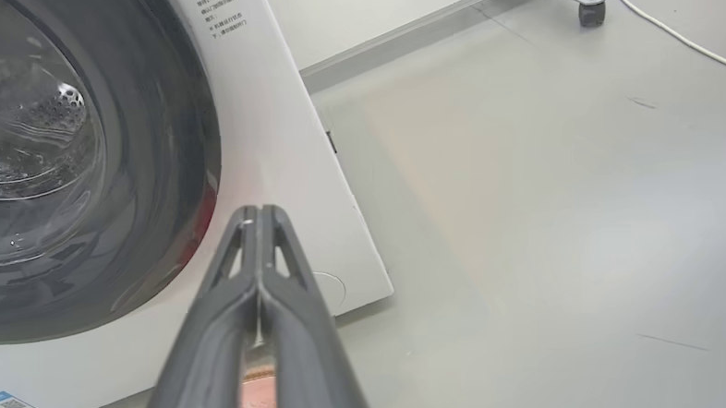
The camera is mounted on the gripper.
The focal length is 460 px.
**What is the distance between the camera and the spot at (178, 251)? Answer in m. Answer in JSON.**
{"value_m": 0.437}

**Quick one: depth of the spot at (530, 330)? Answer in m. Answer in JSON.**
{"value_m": 0.585}

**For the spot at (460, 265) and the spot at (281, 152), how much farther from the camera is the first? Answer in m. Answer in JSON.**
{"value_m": 0.236}

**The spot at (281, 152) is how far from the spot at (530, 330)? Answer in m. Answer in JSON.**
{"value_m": 0.370}

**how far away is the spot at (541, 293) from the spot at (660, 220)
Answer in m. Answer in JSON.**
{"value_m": 0.176}

